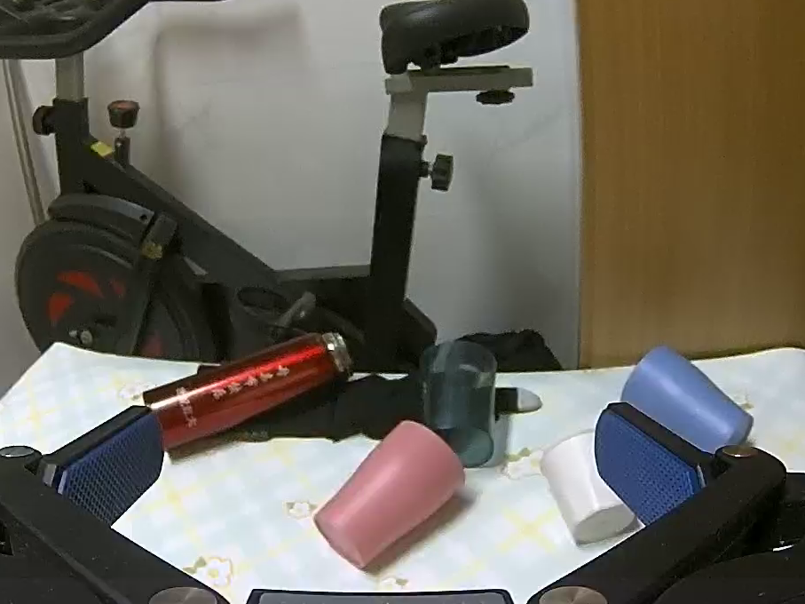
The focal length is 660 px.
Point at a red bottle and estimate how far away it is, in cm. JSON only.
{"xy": [251, 389], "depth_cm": 60.8}
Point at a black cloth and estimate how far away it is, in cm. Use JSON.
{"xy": [358, 416], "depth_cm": 61.1}
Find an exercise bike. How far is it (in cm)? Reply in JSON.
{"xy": [206, 237], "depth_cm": 103.0}
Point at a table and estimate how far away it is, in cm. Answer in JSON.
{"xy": [251, 513], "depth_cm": 51.7}
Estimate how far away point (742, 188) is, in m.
0.54
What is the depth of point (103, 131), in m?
1.11
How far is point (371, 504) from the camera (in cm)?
45.5
